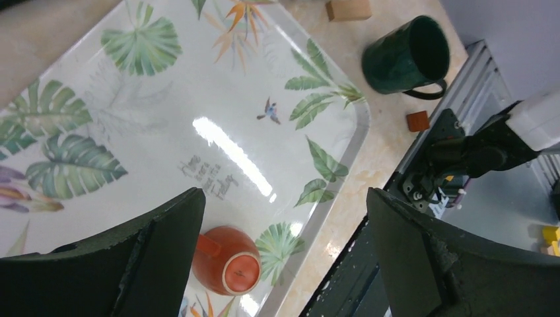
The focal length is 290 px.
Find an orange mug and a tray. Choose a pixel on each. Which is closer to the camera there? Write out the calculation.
Orange mug: at (226, 260), depth ≈ 24.6 cm
Tray: at (197, 97), depth ≈ 29.6 cm
Comparison: 24.6 < 29.6
Closer to the camera: orange mug
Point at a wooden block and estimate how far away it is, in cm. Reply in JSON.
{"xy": [417, 119], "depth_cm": 45.0}
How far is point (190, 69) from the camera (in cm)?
29.5
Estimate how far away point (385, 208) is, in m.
0.122
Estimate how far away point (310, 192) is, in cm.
36.1
